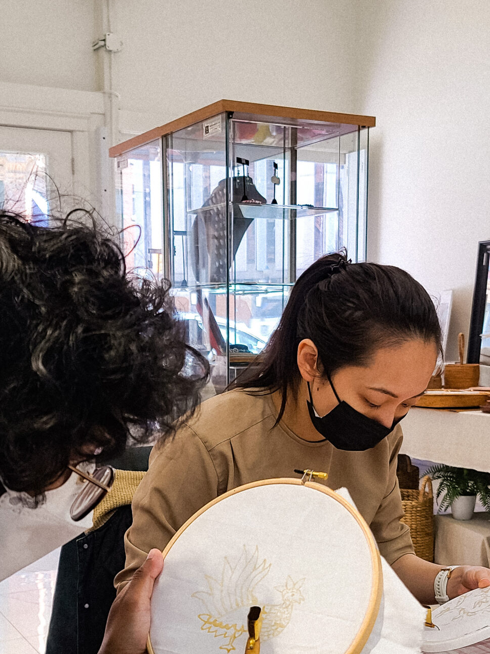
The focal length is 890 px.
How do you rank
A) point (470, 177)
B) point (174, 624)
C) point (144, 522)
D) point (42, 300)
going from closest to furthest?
point (42, 300) < point (174, 624) < point (144, 522) < point (470, 177)

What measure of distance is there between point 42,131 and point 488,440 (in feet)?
11.6

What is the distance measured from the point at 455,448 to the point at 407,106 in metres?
3.14

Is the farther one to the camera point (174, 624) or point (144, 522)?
point (144, 522)

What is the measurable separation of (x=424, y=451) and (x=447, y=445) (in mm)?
150

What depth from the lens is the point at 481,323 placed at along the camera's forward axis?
507 centimetres

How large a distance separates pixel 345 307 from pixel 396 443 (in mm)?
359

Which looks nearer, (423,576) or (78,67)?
(423,576)

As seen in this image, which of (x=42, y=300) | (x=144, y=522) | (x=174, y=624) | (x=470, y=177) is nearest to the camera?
(x=42, y=300)

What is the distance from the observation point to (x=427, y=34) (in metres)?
5.73

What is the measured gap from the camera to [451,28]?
217 inches

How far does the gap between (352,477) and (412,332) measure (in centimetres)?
33

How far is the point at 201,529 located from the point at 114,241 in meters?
0.40

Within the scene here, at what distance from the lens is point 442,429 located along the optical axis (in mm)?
3457

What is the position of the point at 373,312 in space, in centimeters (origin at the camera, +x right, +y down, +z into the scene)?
(24, -3, 167)

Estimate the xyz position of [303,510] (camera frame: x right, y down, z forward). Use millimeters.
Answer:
(70, 218, 1036)

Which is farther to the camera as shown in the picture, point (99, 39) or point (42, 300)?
point (99, 39)

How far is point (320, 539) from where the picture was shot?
3.28ft

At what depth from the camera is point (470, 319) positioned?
5189 mm

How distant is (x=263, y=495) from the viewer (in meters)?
1.07

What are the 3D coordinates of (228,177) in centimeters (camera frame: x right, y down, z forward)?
(-9, -80, 497)

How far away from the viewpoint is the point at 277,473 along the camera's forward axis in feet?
5.53

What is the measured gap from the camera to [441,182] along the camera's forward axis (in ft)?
18.1
